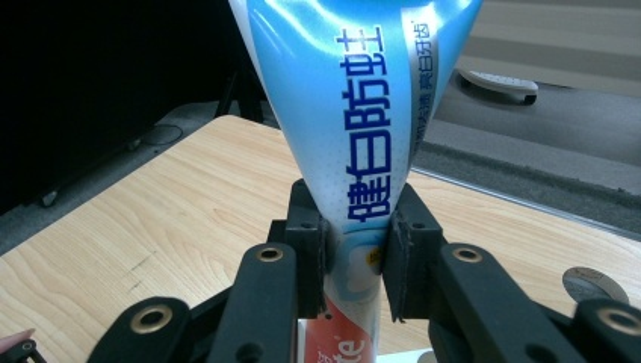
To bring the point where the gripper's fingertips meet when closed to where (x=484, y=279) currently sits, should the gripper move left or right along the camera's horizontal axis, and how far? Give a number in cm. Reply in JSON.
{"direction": "right", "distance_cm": 2.3}

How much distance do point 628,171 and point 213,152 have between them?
5.286ft

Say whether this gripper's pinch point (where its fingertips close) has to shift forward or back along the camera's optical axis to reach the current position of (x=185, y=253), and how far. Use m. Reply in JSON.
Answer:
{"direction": "forward", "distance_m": 0.243}

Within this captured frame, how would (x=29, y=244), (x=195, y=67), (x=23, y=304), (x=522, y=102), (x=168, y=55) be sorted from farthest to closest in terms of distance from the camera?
(x=522, y=102), (x=195, y=67), (x=168, y=55), (x=29, y=244), (x=23, y=304)

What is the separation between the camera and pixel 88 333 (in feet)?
0.961

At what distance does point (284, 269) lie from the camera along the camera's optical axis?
0.065 m

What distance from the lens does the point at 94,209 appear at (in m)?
0.416

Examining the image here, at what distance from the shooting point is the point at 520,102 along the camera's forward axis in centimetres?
176.3

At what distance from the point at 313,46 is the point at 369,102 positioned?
0.016m

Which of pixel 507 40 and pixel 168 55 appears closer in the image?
pixel 507 40

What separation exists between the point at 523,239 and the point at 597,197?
3.949 feet

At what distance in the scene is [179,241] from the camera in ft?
1.209

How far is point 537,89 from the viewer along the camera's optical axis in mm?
1702

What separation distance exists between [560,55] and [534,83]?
58.9 cm

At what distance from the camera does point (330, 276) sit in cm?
8.8

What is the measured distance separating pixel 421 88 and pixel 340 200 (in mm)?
30

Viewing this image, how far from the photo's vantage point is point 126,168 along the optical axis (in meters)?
1.557

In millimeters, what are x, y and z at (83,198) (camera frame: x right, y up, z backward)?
(-1017, -76, -1405)

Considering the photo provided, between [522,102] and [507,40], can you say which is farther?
[522,102]

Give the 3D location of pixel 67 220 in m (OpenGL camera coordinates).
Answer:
(-0.312, -0.048, -0.403)

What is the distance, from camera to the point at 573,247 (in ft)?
1.106

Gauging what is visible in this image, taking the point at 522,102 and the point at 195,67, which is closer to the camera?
the point at 195,67

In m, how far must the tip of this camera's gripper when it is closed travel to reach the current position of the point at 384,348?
0.212

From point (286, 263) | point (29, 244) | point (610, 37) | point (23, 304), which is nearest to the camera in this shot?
point (286, 263)

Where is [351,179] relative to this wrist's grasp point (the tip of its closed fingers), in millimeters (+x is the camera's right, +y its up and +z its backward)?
(-2, 7, 38)

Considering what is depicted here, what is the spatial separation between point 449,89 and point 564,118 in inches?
23.05

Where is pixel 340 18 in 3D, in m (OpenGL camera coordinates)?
(0.004, 0.032, -0.064)
